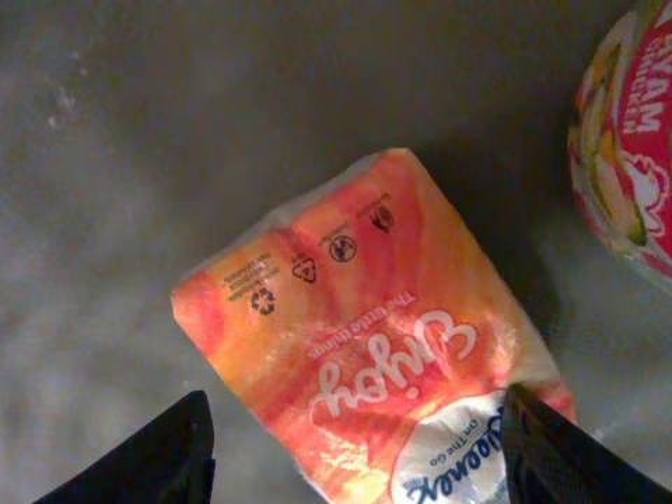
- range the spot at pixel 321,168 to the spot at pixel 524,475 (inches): 3
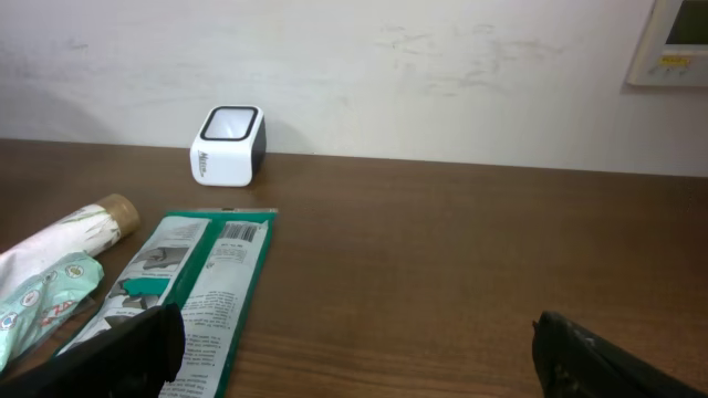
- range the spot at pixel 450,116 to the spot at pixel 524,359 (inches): 15
